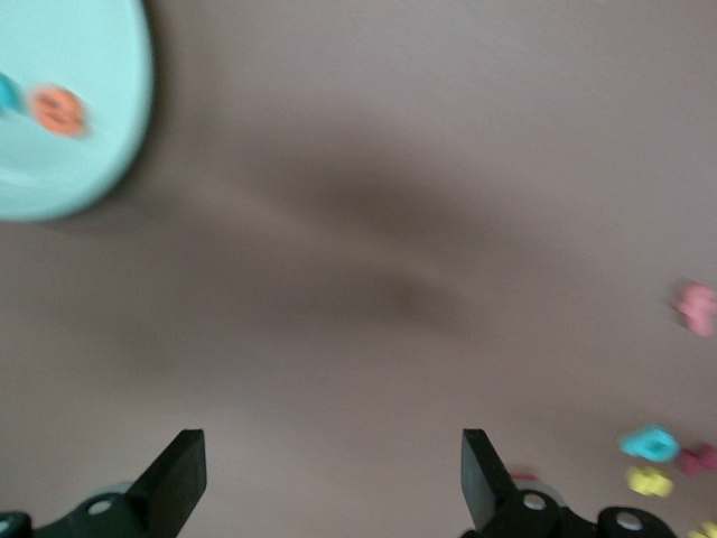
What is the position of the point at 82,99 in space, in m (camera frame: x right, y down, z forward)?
(-0.156, -0.098, 0.241)

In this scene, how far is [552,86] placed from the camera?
229mm

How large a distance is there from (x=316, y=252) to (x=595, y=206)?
17.0 cm

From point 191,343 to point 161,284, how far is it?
0.049m

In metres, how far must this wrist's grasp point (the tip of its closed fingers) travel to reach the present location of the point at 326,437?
0.187

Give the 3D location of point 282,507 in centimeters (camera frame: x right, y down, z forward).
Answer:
(-6.9, 20.3, 37.6)

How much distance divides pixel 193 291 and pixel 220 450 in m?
0.144

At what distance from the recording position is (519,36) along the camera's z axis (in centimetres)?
22.1

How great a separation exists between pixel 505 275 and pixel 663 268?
9.6 cm

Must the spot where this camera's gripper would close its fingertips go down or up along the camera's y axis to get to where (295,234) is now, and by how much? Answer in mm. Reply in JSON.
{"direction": "up", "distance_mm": 87}

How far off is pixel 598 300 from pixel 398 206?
143 millimetres

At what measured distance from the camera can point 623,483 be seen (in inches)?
13.35

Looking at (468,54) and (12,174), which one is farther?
(12,174)

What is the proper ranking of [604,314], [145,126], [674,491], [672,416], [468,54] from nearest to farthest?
[468,54] < [145,126] < [604,314] < [672,416] < [674,491]

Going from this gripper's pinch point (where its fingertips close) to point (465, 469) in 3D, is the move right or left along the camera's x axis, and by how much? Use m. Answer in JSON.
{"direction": "right", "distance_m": 0.045}

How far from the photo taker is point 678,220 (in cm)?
25.3

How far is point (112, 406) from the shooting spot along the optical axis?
13.42 inches

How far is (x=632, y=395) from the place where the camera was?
30.5 centimetres

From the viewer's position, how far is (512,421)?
1.055ft

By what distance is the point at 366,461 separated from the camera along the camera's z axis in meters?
0.347

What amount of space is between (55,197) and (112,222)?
3.4cm

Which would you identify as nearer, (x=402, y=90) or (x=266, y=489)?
(x=402, y=90)

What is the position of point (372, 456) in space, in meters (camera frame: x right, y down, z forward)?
(0.008, 0.145, 0.344)

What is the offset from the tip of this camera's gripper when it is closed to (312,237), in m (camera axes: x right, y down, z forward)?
(-0.021, -0.085, 0.108)

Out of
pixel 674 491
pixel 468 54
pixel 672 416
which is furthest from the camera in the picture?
pixel 674 491

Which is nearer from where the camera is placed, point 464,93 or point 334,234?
point 464,93

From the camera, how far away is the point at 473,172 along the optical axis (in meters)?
0.250
